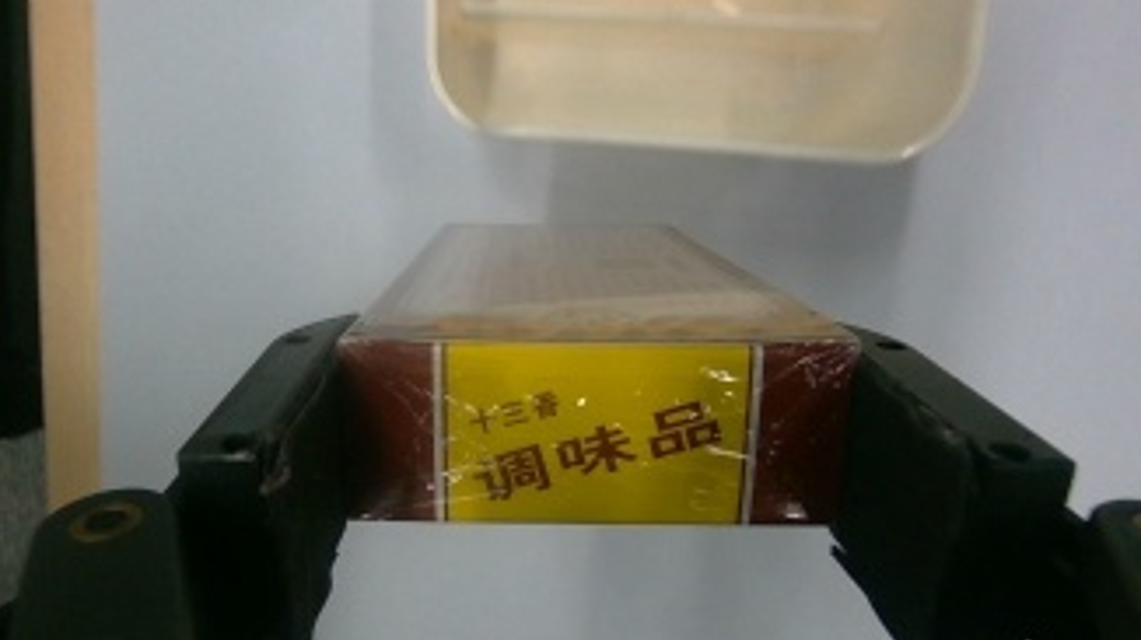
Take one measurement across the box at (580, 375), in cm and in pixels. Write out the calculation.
True size ≈ 5.6 cm
Edges: (344, 375), (848, 375)
Apparent size = 848 − 344 = 504 px
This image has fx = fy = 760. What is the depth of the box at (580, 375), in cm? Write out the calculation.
Depth = focal length × true size ÷ apparent size = 760 × 5.6 ÷ 504 = 8.4 cm
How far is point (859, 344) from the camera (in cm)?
8.4
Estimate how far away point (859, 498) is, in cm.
8.4
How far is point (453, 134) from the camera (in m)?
0.283
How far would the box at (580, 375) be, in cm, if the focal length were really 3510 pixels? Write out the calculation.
Depth = focal length × true size ÷ apparent size = 3510 × 5.6 ÷ 504 = 39.0 cm
